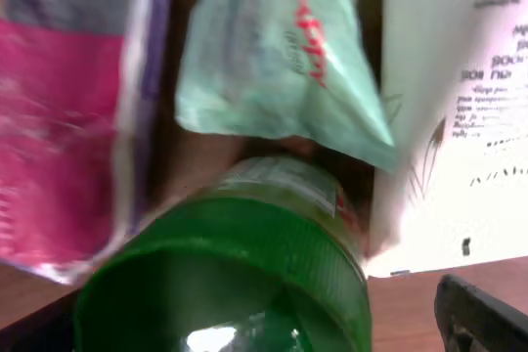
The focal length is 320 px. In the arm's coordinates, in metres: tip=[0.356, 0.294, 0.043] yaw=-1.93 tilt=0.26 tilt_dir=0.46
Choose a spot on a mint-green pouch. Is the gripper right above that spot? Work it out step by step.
Mint-green pouch: at (281, 78)
Spot straight below the gripper: (299, 225)
Error right in the picture ≈ 0.000 m
Error up in the picture ≈ 0.061 m
Picture right, in the arm's axes = (cos(yaw), sin(yaw)) = (cos(-1.93), sin(-1.93)) = (-0.352, -0.936)
Picture up, in the arm's axes = (-sin(yaw), cos(yaw)) = (0.936, -0.352)
Move = error right × picture right + error up × picture up = 0.000 × (-0.352, -0.936) + 0.061 × (0.936, -0.352) = (0.057, -0.021) m
Goal = tip + move = (0.356, 0.294) + (0.057, -0.021) = (0.413, 0.273) m
Length of the move = √(0.057² + (-0.021)²) = 0.061 m
Lined up (within 0.02 m)? 0.061 ≥ 0.02, so no
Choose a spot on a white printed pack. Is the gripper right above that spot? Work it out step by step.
White printed pack: at (486, 128)
Spot straight below the gripper: (299, 225)
Error right in the picture ≈ 0.055 m
Error up in the picture ≈ 0.048 m
Picture right, in the arm's axes = (cos(yaw), sin(yaw)) = (cos(-1.93), sin(-1.93)) = (-0.352, -0.936)
Picture up, in the arm's axes = (-sin(yaw), cos(yaw)) = (0.936, -0.352)
Move = error right × picture right + error up × picture up = 0.055 × (-0.352, -0.936) + 0.048 × (0.936, -0.352) = (0.026, -0.068) m
Goal = tip + move = (0.356, 0.294) + (0.026, -0.068) = (0.382, 0.226) m
Length of the move = √(0.026² + (-0.068)²) = 0.073 m
Lined up (within 0.02 m)? 0.073 ≥ 0.02, so no
